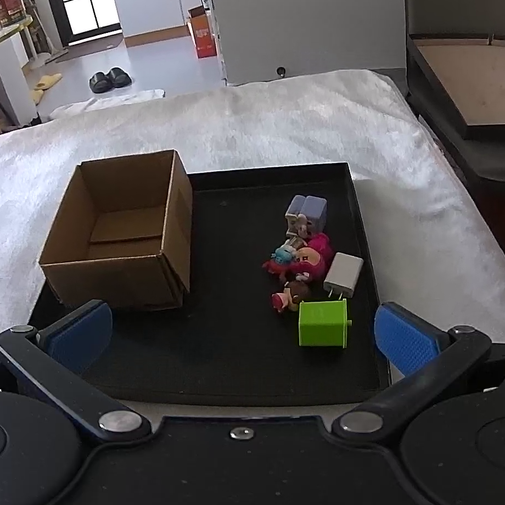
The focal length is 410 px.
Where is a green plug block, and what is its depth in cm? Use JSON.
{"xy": [323, 323], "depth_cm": 38.4}
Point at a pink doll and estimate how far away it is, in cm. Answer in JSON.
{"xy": [311, 257], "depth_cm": 46.6}
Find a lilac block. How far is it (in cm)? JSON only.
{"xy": [307, 211], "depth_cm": 51.1}
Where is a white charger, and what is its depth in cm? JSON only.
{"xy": [343, 275], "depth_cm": 45.8}
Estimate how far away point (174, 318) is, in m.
0.463
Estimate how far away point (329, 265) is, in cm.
48.5
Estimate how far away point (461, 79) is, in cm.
76.2
